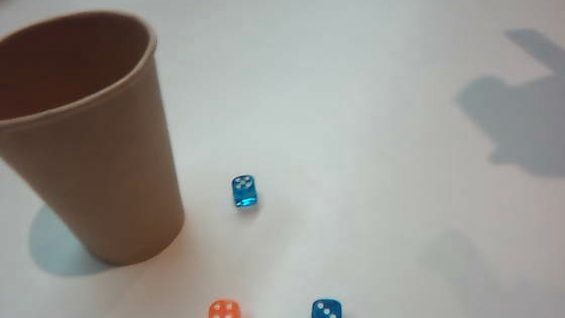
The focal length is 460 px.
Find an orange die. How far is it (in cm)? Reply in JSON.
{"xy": [225, 317], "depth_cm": 18.2}
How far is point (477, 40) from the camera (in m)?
0.304
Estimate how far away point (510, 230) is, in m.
0.205
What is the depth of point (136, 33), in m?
0.184
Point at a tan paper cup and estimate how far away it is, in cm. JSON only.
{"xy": [23, 84], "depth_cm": 19.8}
